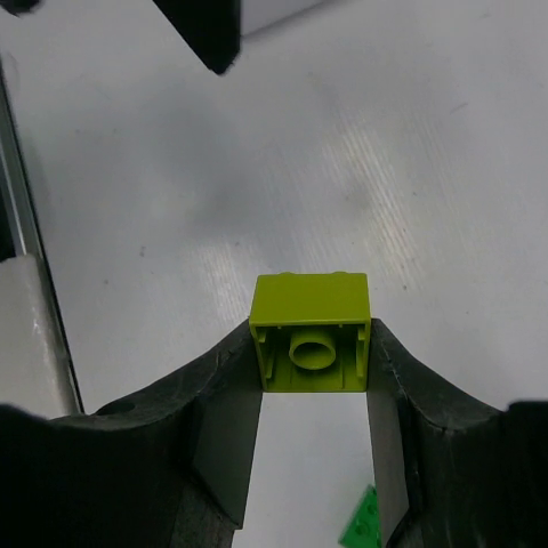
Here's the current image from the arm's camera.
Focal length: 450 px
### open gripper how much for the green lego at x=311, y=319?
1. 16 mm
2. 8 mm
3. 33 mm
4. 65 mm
3.

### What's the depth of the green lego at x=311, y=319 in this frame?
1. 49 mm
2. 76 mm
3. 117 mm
3.

